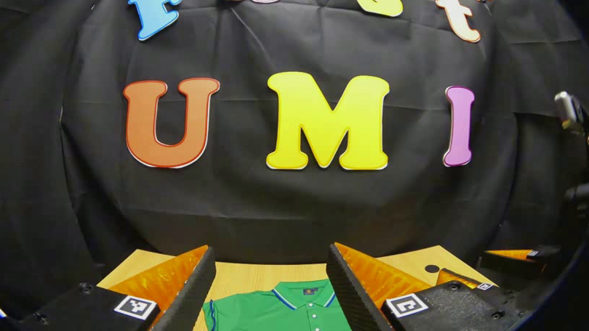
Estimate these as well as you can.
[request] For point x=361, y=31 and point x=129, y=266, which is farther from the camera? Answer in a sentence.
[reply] Of point x=361, y=31 and point x=129, y=266, the camera is farther from point x=361, y=31.
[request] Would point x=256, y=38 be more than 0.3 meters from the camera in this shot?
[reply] Yes
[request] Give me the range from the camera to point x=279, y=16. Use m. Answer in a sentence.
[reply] Looking through the camera, point x=279, y=16 is about 0.613 meters away.
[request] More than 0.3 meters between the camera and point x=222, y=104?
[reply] Yes
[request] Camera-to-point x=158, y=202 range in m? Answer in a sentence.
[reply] As far as I can tell, point x=158, y=202 is 0.600 meters from the camera.
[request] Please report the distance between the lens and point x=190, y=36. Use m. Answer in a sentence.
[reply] The z-distance from the camera to point x=190, y=36 is 0.592 meters.
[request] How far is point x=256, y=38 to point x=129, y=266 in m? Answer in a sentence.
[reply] From point x=256, y=38 to point x=129, y=266 it is 0.885 meters.
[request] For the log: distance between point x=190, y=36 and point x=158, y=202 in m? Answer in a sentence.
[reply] Between point x=190, y=36 and point x=158, y=202, the distance is 0.611 meters.
